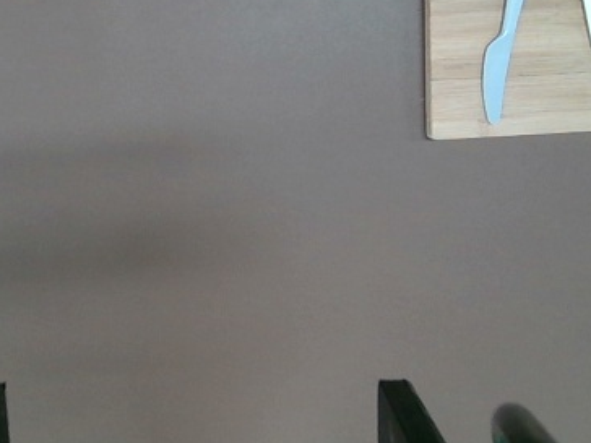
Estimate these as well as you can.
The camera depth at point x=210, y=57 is 22.1 inches.
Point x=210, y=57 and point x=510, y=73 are 10.8 inches apart.
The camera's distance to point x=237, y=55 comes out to 22.2 inches.
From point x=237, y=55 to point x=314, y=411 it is 14.3 inches.
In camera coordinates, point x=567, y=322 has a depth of 25.9 inches.
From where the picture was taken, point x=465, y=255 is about 24.8 inches away.
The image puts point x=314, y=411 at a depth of 26.0 inches.
